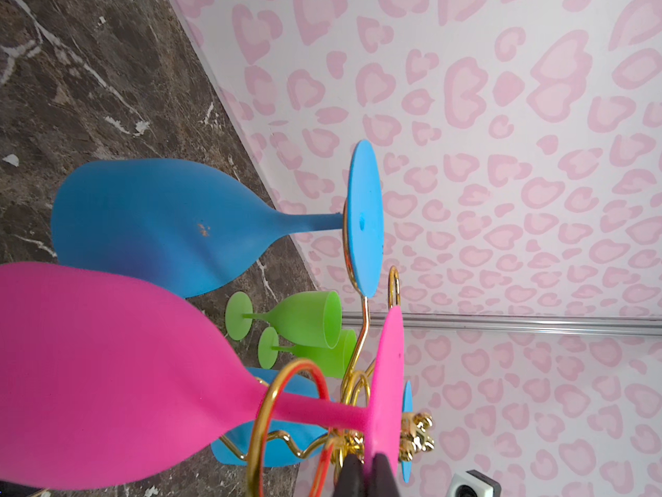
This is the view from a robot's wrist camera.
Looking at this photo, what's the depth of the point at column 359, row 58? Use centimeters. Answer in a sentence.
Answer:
The point at column 359, row 58 is at a depth of 52.2 centimeters.
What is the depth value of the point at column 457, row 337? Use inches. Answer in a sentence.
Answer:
Measured from the camera, the point at column 457, row 337 is 37.1 inches away.
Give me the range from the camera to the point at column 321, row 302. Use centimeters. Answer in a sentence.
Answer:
The camera is separated from the point at column 321, row 302 by 51.2 centimeters.
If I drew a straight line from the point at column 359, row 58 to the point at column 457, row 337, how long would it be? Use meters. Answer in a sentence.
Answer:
A straight line from the point at column 359, row 58 to the point at column 457, row 337 would be 0.717 meters long.
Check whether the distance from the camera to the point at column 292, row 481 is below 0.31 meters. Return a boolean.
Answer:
false
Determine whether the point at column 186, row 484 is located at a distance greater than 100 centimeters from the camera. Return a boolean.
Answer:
false
